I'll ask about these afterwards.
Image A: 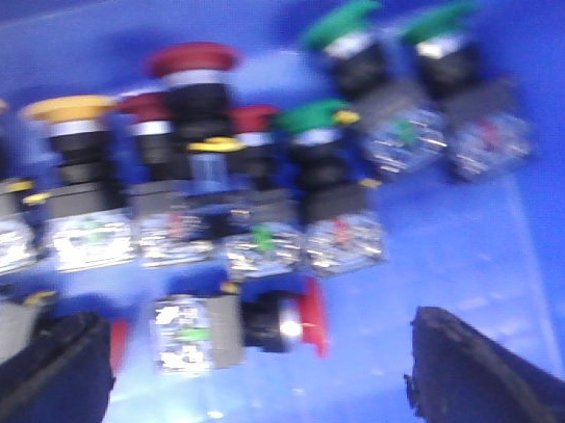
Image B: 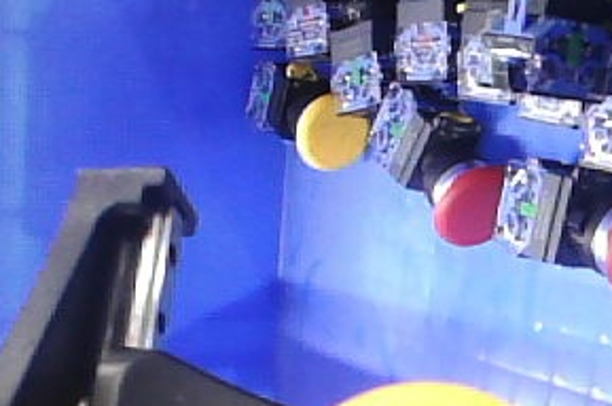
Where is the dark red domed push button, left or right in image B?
Right.

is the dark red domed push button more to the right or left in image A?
Left.

